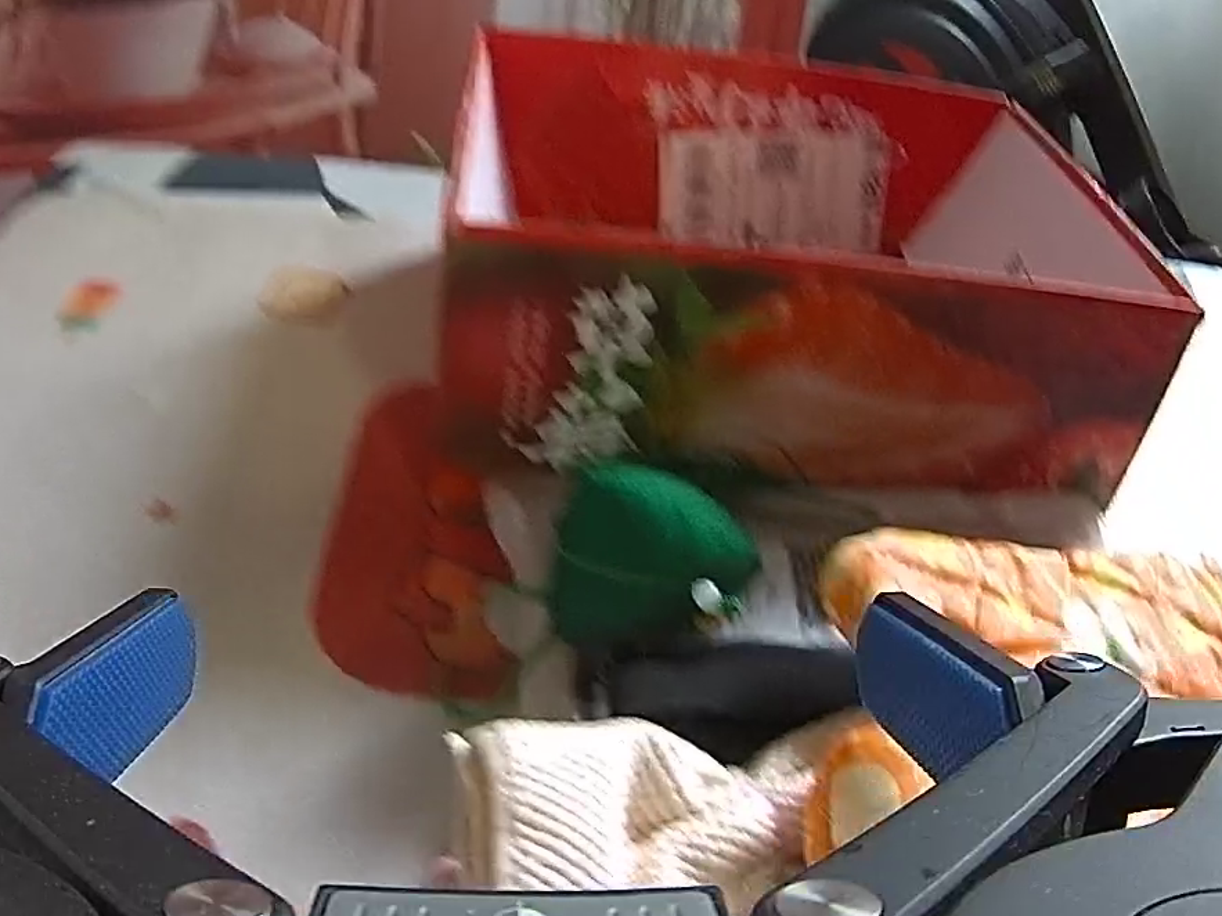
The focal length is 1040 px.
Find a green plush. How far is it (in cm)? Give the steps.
Position in the image: (642, 558)
Edge pixels: (555, 535), (729, 605)
Span in the image = √((729 − 555)² + (605 − 535)²) = 188 px
Physical span ≈ 5.8 cm
Distance from the camera = focal length × physical span / span in the image = 1040 × 5.8 / 188 = 32.1 cm
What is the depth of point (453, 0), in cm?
89.8
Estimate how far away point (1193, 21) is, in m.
1.13
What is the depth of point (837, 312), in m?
0.36
